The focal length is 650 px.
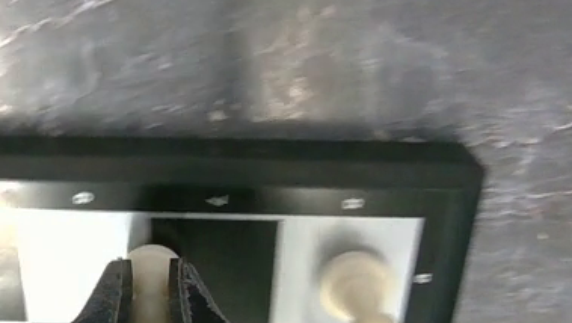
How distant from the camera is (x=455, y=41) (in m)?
0.163

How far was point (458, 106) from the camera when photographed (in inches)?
6.68

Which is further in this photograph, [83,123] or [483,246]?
[483,246]

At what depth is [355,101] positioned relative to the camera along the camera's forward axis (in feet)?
0.542

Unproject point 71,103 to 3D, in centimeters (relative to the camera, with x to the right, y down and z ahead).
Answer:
(-5.3, -1.5, 15.5)

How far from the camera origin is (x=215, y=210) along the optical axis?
0.153m

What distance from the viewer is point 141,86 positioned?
15.6 centimetres

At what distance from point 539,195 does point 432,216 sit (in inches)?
1.47

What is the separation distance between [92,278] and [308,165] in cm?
6.0

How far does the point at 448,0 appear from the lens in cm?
16.0

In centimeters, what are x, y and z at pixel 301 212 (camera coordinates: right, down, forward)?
(0.3, 1.2, 15.6)

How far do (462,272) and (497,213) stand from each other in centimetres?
2.3

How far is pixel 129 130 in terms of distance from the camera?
0.160 metres

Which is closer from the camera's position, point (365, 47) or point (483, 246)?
point (365, 47)

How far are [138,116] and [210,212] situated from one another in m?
0.030

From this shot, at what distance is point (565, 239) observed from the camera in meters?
0.188

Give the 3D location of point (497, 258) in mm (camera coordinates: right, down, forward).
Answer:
(56, 27, 188)

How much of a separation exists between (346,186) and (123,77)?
0.193ft

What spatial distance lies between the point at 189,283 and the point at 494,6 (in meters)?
0.095

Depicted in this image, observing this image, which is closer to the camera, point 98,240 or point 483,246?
point 98,240

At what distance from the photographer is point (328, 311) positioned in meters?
0.164
